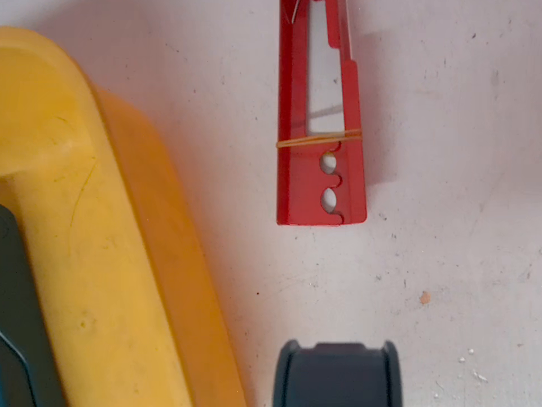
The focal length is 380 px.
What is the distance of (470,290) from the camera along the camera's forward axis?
17.4 cm

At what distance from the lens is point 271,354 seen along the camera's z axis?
21.5cm

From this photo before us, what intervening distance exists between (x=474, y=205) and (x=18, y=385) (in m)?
0.276

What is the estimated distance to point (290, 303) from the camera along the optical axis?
21.2 centimetres

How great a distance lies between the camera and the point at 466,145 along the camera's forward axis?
18.0cm

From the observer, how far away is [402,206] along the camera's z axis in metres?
0.190

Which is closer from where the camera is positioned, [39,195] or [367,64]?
[367,64]

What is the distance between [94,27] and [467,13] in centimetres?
21.9

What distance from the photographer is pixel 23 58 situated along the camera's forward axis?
214mm

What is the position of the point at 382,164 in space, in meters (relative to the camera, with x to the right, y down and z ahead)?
(0.060, -0.019, 0.196)

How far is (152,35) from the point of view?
0.835 ft

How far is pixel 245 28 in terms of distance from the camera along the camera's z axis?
231 millimetres

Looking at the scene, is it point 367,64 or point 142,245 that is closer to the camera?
point 142,245

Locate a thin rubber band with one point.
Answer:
(320,136)

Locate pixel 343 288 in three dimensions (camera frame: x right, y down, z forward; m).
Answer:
(0.040, 0.043, 0.201)

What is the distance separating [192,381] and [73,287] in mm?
136

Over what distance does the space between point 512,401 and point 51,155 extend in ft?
0.999

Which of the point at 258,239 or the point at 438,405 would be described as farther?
the point at 258,239
